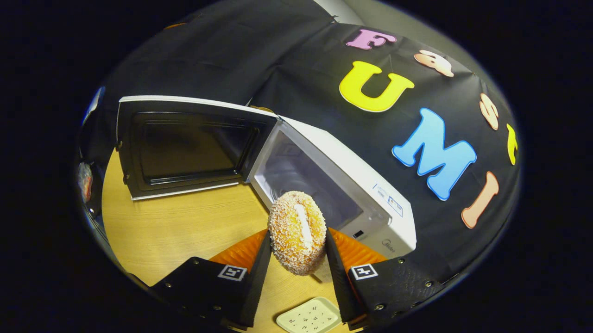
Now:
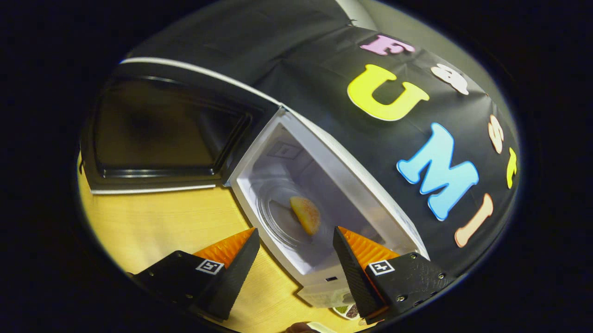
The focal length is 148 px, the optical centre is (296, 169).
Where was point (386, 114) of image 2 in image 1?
[376, 106]
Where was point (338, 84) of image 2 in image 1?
[330, 84]
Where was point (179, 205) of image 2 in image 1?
[210, 200]
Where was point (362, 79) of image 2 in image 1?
[351, 76]
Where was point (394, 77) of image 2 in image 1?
[380, 70]
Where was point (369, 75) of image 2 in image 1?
[357, 71]
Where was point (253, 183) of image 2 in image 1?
[267, 178]
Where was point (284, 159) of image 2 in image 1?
[290, 157]
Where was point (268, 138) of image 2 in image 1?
[274, 143]
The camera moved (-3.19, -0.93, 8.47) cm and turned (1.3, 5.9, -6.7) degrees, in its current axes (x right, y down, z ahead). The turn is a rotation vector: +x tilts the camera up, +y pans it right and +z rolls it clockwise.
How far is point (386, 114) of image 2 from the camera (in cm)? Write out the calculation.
In image 1: (376, 106)
Lens distortion: too large to triangulate
Depth by eye: about 45.2 cm
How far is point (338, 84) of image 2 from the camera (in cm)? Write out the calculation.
In image 1: (330, 84)
Lens distortion: too large to triangulate
Depth by eye: about 54.5 cm
